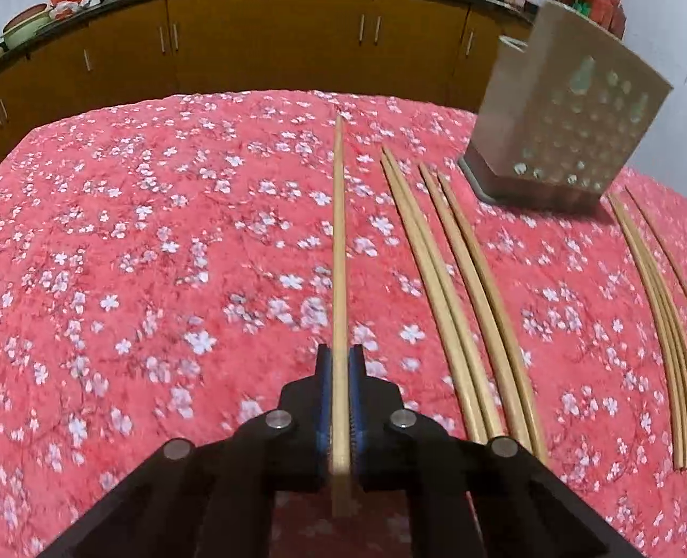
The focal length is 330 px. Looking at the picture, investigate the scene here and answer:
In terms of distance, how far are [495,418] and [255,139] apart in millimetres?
229

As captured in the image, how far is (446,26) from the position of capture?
0.938 metres

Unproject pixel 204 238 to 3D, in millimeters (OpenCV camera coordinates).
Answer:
(-73, -21, 161)

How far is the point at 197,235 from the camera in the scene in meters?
0.162

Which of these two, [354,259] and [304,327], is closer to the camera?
[304,327]

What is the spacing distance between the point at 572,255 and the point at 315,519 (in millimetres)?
216

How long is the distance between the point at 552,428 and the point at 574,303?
8.1 centimetres

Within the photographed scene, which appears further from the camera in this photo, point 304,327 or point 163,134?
point 163,134

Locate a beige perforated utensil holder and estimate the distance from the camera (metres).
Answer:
[563, 103], 0.139 metres

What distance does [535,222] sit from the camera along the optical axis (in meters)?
0.202

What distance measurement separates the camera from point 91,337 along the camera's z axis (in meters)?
0.119

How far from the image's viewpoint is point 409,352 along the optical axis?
136 mm

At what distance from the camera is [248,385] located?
0.119 m

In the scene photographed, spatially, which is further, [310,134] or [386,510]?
[310,134]

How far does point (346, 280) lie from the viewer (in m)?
0.155

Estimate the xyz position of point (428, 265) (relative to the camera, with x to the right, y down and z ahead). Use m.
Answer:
(0.043, -0.007, 0.162)

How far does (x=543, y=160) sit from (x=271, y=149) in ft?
0.610

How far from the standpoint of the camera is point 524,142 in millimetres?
166
